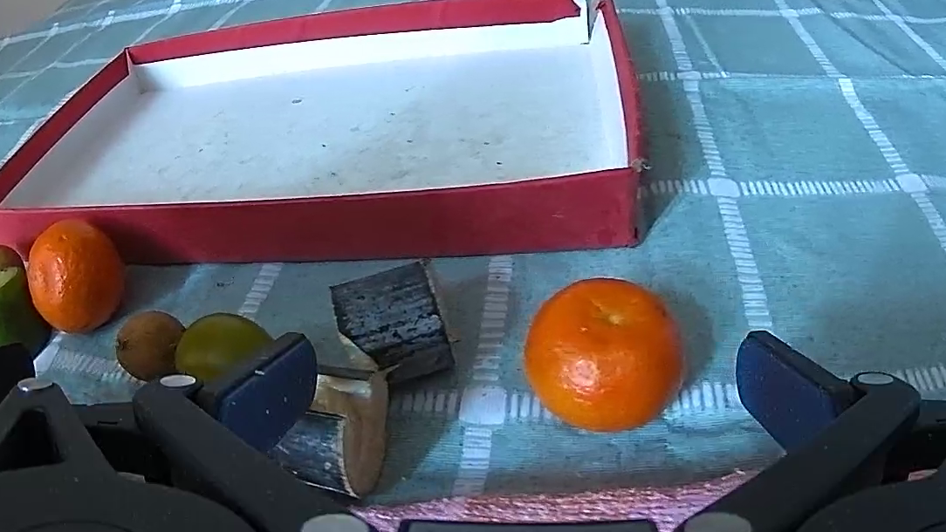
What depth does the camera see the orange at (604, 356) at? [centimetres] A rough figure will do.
Depth: 16 cm.
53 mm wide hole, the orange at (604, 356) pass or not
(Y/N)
Y.
